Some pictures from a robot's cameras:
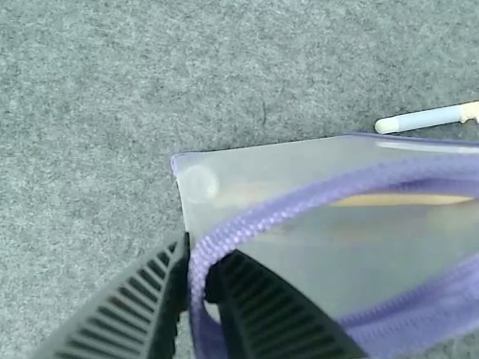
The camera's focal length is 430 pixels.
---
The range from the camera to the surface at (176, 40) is 31.5 cm.
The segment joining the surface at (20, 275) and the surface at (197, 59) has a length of 19.1 cm.
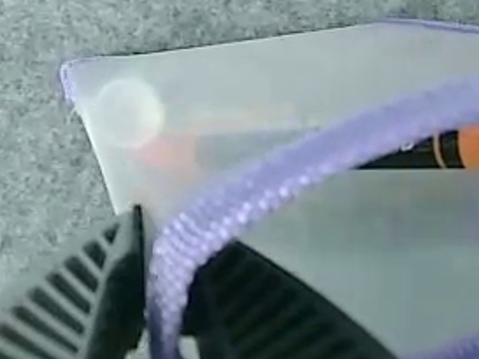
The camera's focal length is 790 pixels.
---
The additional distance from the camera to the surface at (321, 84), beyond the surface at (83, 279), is 19.2 cm.
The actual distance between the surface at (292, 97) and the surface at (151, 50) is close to 5.8 cm.
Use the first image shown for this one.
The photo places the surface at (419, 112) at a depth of 31.8 cm.
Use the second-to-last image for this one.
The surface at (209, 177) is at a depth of 29.2 cm.
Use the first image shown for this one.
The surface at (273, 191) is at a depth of 28.0 cm.
